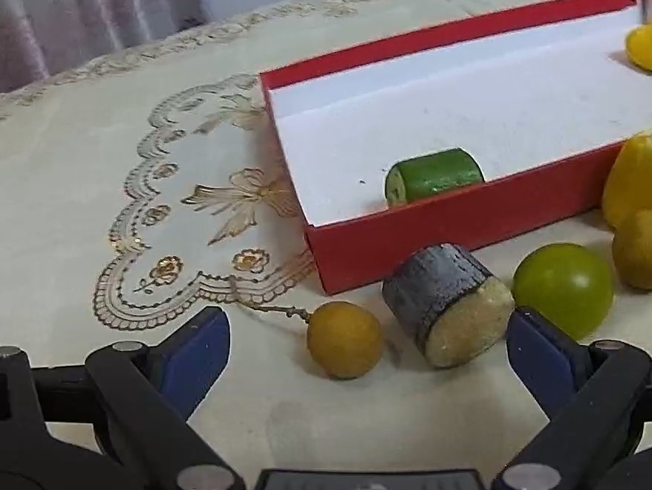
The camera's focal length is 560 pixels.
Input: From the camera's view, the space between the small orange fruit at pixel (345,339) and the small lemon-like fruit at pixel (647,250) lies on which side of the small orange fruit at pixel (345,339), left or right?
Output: right
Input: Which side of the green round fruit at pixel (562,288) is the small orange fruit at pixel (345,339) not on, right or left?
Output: right
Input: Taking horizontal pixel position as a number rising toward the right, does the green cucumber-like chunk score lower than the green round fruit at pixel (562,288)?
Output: yes
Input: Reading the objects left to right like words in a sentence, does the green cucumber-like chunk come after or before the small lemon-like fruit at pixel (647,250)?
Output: before
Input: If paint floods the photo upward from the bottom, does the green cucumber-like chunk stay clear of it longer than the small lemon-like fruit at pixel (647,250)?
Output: yes
